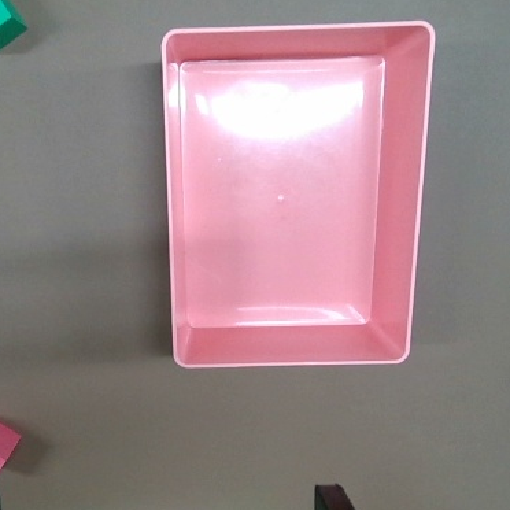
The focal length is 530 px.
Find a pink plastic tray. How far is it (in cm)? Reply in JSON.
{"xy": [298, 124], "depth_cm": 57.6}
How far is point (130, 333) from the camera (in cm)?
64.8
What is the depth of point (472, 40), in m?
0.55
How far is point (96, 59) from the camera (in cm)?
56.3
